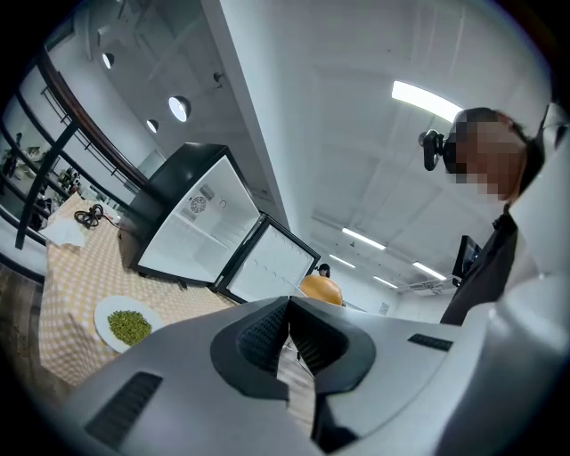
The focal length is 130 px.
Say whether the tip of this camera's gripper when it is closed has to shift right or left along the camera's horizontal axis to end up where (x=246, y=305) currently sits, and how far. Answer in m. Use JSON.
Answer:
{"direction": "left", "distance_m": 0.037}

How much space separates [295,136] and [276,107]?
2.193 feet

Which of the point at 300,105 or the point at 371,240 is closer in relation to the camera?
the point at 300,105

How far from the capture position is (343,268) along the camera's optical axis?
6.350 m

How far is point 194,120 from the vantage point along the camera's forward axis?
2.581 m

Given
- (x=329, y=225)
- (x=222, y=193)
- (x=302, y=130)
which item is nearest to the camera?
(x=222, y=193)

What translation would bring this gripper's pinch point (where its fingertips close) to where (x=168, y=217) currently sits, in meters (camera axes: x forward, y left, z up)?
(0.199, 0.340, 0.087)

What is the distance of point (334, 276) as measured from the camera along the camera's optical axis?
6183 mm

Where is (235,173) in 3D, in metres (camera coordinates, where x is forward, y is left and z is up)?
(0.456, 0.187, 0.208)

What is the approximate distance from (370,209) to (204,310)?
403.5 centimetres

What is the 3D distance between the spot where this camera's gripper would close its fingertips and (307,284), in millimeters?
177

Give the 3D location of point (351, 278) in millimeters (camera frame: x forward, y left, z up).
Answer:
(6118, -3228, -2429)

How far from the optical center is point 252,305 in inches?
3.50

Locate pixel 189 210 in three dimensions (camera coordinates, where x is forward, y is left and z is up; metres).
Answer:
(0.548, 0.454, 0.089)

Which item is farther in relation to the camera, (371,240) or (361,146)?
(371,240)

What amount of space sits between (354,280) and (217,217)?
23.047ft

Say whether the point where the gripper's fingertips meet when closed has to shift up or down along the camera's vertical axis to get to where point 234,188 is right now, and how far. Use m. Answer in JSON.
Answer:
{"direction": "up", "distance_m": 0.233}

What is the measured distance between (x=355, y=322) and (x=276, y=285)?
2.261 feet

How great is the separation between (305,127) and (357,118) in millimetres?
924

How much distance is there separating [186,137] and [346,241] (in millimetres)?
6796

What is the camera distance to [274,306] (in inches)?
3.55

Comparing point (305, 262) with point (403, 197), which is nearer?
point (305, 262)

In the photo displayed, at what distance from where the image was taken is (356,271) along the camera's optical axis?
20.534 ft

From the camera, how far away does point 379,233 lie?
3.877m

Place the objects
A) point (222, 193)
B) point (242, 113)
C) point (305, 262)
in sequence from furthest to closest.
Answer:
point (242, 113), point (305, 262), point (222, 193)

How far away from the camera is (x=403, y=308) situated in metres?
4.819

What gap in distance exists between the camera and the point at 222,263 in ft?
2.051
